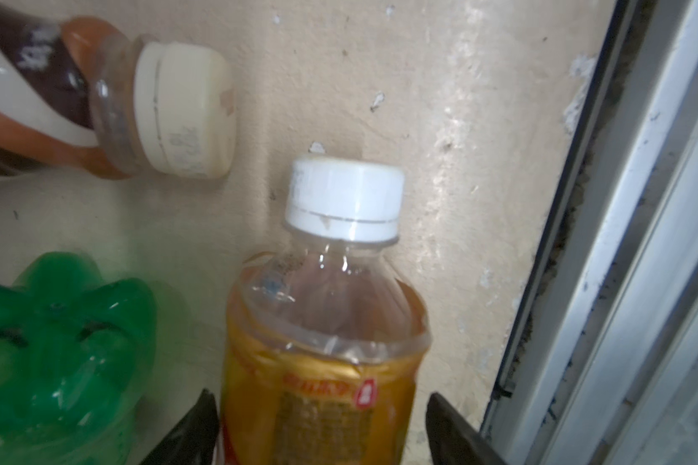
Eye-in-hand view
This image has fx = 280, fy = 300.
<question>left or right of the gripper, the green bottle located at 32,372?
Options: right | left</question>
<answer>left</answer>
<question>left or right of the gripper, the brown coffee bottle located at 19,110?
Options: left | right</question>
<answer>left</answer>
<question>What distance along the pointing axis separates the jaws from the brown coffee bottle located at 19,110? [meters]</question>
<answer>0.007 meters</answer>
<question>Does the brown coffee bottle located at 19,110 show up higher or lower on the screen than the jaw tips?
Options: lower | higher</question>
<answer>higher</answer>
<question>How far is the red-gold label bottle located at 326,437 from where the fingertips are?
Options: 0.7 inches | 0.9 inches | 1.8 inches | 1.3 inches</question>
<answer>1.3 inches</answer>
